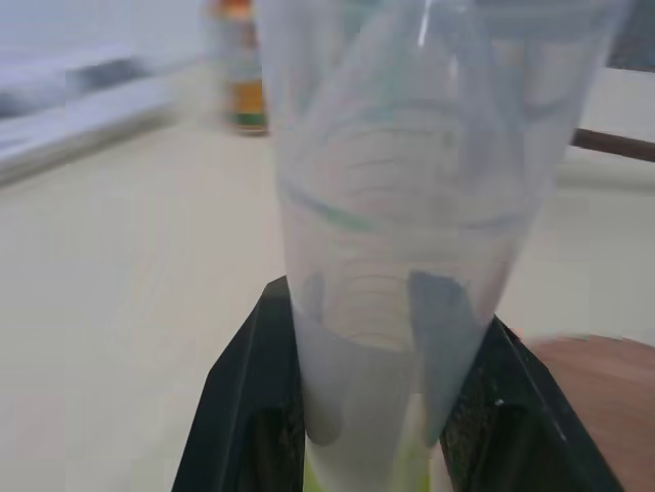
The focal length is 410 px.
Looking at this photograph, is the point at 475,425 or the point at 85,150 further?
the point at 85,150

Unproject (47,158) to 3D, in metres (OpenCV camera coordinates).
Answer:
(-0.251, -0.080, 0.355)

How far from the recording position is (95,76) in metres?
0.382

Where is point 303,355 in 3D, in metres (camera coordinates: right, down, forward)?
(-0.004, 0.018, 0.067)

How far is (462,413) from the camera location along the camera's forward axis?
67mm

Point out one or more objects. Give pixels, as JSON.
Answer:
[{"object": "clear plastic tube", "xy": [409, 205]}]

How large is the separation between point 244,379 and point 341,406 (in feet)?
0.055

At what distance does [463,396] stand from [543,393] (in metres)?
0.012

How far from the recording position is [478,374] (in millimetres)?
64

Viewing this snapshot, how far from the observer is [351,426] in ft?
0.218

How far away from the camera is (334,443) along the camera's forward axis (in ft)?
0.228

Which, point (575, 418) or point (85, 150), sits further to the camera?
point (85, 150)

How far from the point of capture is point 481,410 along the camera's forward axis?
6.2 cm

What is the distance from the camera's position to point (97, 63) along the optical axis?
0.387 m

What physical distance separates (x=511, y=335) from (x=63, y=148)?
1.341 ft

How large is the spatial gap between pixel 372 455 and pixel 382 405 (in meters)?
0.012

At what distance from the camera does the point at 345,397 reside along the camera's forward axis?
6.5 cm
